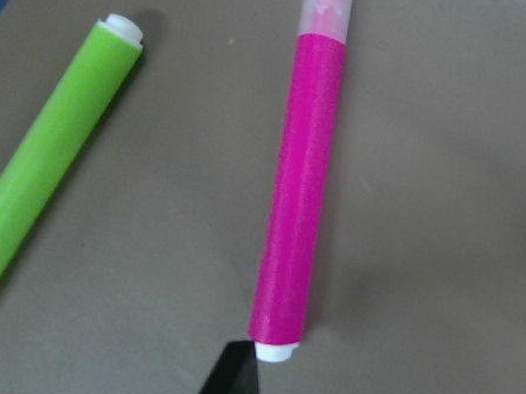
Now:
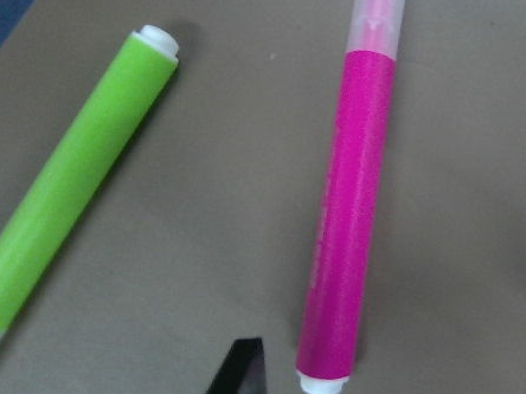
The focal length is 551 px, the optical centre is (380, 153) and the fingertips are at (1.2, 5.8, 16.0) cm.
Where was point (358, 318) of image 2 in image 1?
[307, 286]
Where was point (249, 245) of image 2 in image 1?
[210, 220]
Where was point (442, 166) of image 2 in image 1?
[392, 145]
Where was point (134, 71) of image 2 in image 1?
[100, 58]
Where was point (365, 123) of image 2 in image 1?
[312, 104]
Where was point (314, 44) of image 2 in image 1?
[271, 29]
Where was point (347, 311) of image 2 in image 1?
[295, 280]
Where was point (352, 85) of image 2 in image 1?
[301, 68]
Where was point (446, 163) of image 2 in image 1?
[396, 142]
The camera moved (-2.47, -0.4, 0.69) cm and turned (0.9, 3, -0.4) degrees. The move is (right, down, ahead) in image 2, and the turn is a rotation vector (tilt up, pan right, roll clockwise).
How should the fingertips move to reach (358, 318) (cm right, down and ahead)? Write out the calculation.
Same point in image 1: (307, 286)
Lens distortion: small
Corrected for the turn = (307, 286) rotated by (-0.9, -3, 0.4) degrees = (276, 296)
Shift in x = 276 − 358 = -82 px
Pixels from centre = 276 − 380 = -104 px
Depth = (focal length × move right − pixels from centre × move ahead) ÷ shift = (551 × (-2.47) − (-104) × 0.69) ÷ (-82) = (-1360.97 − (-71.76)) ÷ (-82) = -1289.21 ÷ (-82) = 15.7 cm
Right of the camera = (x − centre x) × depth ÷ focal length = (358 − 380) × 15.7 ÷ 551 = -0.6 cm
Down from the camera = (y − centre y) × depth ÷ focal length = (318 − 153) × 15.7 ÷ 551 = 4.7 cm
Offset = (right, down, depth) − fingertips = (-0.6, 4.7, 15.7) − (1.2, 5.8, 16.0) = (-1.8, -1.1, -0.3) cm
Between the fingers? maybe
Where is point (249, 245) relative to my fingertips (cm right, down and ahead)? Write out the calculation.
Same point in image 1: (210, 220)
Lens distortion: small
Corrected for the turn = (210, 220) rotated by (-0.9, -3, 0.4) degrees = (177, 229)
Shift in x = 177 − 249 = -72 px
Pixels from centre = 177 − 380 = -203 px
Depth = (focal length × move right − pixels from centre × move ahead) ÷ shift = (551 × (-2.47) − (-203) × 0.69) ÷ (-72) = (-1360.97 − (-140.07)) ÷ (-72) = -1220.9 ÷ (-72) = 17.0 cm
Right of the camera = (x − centre x) × depth ÷ focal length = (249 − 380) × 17.0 ÷ 551 = -4.0 cm
Down from the camera = (y − centre y) × depth ÷ focal length = (245 − 153) × 17.0 ÷ 551 = 2.8 cm
Offset = (right, down, depth) − fingertips = (-4.0, 2.8, 17.0) − (1.2, 5.8, 16.0) = (-5.2, -3.0, 1.0) cm
Between the fingers? no
